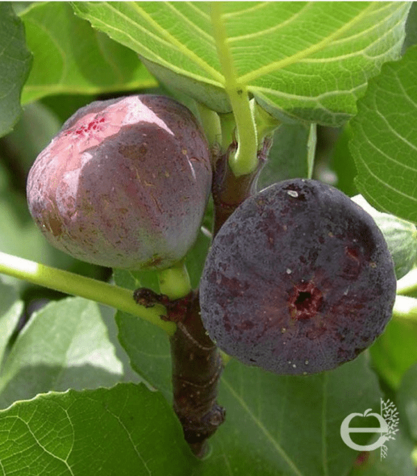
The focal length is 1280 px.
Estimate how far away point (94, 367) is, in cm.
45.1
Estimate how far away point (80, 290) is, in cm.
34.5
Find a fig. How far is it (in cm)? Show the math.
Location: (297, 280)
Edge pixels: (221, 348), (370, 215)
Apparent span = √((370 - 221)² + (348 - 215)²) = 200 px
Actual span ≈ 4.8 cm
Distance from the camera = focal length · actual span / apparent span = 1280 · 4.8 / 200 = 30.7 cm
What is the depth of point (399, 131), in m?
0.32
